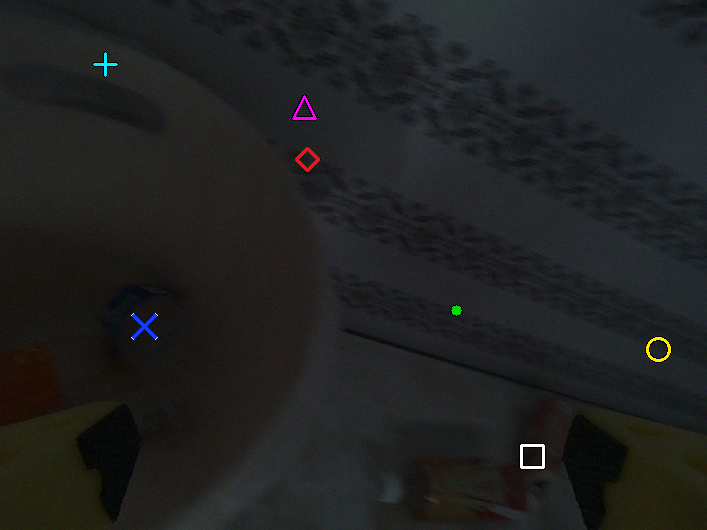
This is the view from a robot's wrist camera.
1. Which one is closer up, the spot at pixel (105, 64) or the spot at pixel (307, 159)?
In this photo, of the spot at pixel (105, 64) and the spot at pixel (307, 159), the one closer to the camera is the spot at pixel (105, 64).
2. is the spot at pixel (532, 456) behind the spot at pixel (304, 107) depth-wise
Yes.
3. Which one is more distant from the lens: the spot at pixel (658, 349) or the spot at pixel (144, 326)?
In this photo, of the spot at pixel (658, 349) and the spot at pixel (144, 326), the more distant one is the spot at pixel (658, 349).
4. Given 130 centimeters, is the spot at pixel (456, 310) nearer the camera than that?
Yes.
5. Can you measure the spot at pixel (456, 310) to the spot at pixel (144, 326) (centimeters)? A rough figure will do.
The Euclidean distance from the spot at pixel (456, 310) to the spot at pixel (144, 326) measures 36 centimeters.
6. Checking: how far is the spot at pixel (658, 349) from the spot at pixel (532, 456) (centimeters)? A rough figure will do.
As the crow flies, the spot at pixel (658, 349) to the spot at pixel (532, 456) is 23 centimeters.
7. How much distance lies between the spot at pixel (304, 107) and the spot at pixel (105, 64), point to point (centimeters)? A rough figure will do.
The straight-line distance between the spot at pixel (304, 107) and the spot at pixel (105, 64) is 13 centimeters.
